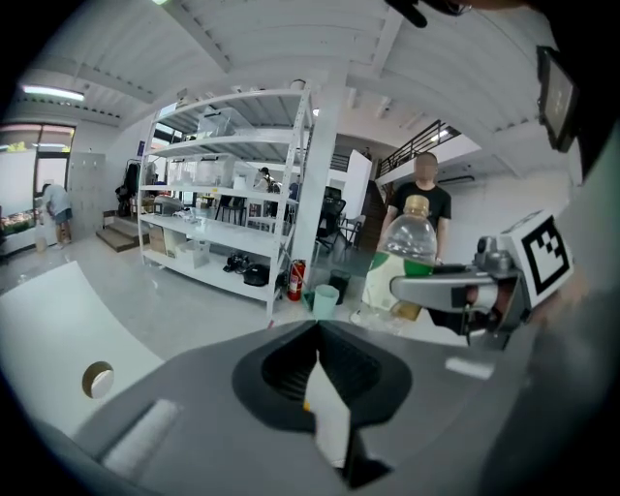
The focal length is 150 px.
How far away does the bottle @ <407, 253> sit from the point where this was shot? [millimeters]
141 mm.
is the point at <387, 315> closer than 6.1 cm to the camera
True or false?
False.
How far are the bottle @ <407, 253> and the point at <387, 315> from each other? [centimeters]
7.2 cm.
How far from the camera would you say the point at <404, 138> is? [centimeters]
578.9 cm.
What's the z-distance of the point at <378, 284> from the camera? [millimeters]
156 mm.
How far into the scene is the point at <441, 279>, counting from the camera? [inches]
4.2 in.
